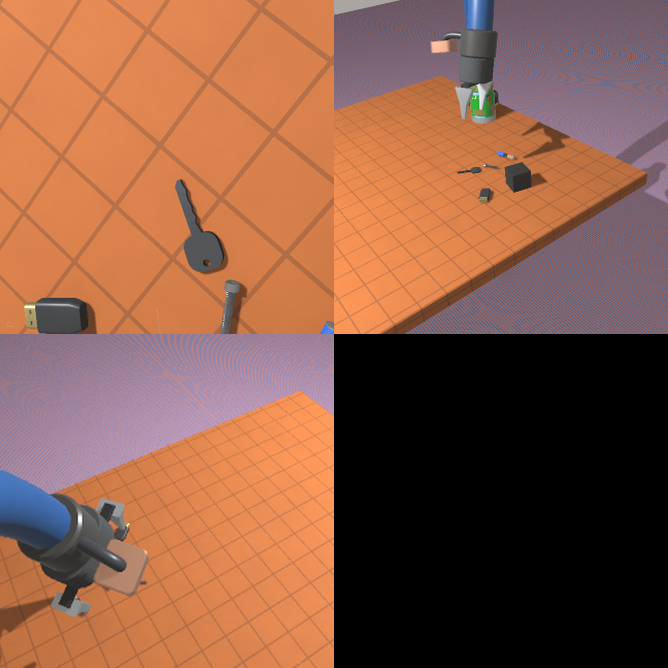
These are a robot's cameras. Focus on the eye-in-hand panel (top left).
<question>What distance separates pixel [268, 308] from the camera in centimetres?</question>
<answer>approximately 23.1 centimeters</answer>
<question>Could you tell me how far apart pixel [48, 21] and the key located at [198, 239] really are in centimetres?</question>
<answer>approximately 15.0 centimeters</answer>
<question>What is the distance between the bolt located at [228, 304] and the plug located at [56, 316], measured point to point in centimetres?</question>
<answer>approximately 10.1 centimeters</answer>
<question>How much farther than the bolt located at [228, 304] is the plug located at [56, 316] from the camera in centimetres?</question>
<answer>approximately 3.5 centimeters</answer>
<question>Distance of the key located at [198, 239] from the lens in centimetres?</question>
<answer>approximately 23.9 centimeters</answer>
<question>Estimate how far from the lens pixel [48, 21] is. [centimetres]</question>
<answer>approximately 26.8 centimeters</answer>
